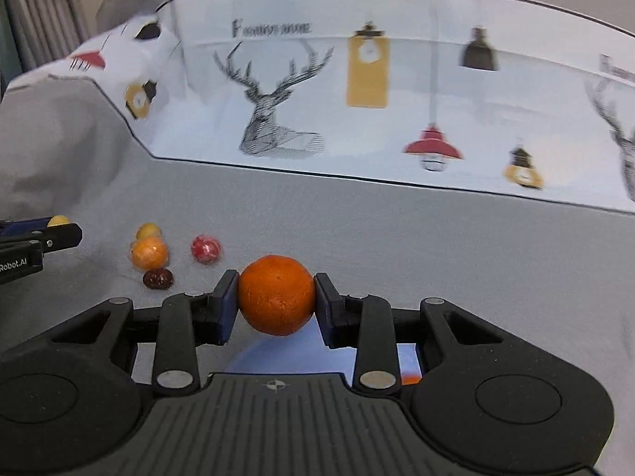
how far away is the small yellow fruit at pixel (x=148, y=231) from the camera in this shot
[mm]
Depth: 371 mm.
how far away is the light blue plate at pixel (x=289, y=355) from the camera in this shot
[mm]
Depth: 262 mm.
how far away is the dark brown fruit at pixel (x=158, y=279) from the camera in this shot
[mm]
Depth: 329 mm.
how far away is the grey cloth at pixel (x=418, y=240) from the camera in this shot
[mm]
Depth: 346 mm.
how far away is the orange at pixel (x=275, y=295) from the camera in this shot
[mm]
Depth: 127 mm.
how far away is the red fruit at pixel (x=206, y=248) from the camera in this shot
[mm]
Depth: 346 mm.
